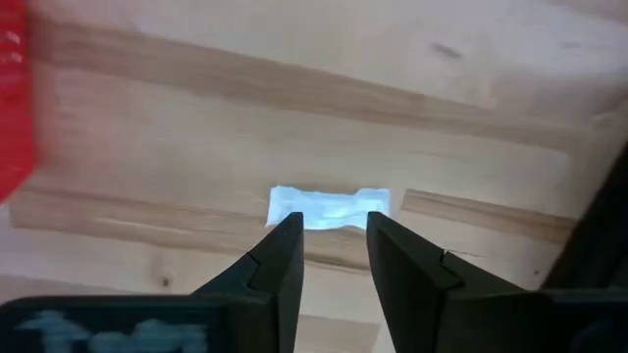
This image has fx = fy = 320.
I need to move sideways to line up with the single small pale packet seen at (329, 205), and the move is 3 mm left.
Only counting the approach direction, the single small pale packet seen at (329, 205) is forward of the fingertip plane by 46 mm.
